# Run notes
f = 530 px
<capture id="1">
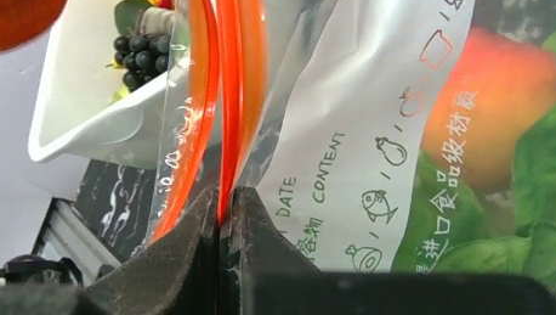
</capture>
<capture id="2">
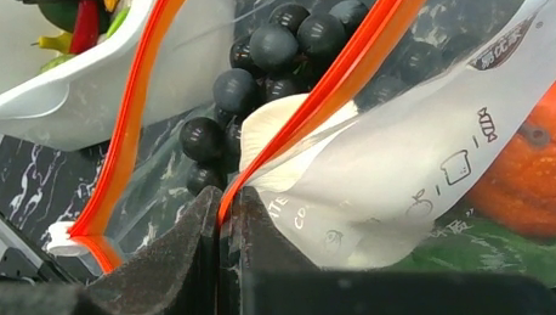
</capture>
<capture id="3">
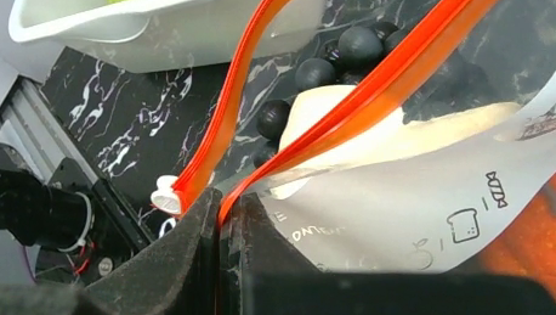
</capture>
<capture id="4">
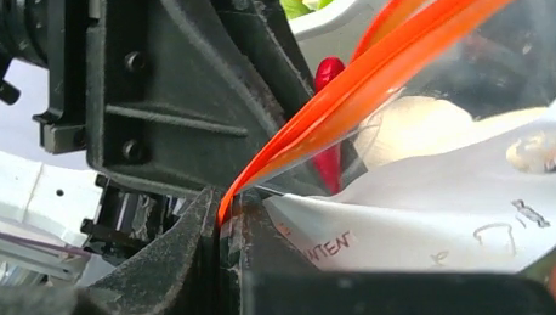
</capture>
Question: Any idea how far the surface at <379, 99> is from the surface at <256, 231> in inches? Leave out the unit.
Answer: 1.9

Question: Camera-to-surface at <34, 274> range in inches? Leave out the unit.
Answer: 36.2

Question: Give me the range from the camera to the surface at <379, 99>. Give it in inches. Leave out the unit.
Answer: 5.2

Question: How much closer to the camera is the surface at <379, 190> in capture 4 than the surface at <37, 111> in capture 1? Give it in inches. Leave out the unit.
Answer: 17.1

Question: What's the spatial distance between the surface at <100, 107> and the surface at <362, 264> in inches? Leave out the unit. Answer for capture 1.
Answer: 20.6

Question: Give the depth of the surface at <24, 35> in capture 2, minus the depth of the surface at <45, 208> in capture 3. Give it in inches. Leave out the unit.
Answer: 4.5

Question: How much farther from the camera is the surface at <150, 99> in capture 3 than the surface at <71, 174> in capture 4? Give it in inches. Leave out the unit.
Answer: 3.6

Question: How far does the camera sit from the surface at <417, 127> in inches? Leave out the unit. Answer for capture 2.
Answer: 5.6

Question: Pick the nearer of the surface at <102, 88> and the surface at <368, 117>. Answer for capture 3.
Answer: surface at <368, 117>

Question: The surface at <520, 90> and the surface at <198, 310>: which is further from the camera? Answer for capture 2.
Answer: surface at <520, 90>

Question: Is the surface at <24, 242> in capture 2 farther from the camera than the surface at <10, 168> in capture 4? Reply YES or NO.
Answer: YES

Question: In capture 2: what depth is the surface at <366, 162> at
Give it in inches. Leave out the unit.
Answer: 5.5

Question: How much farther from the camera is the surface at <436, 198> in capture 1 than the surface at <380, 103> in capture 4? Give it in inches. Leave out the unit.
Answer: 1.5

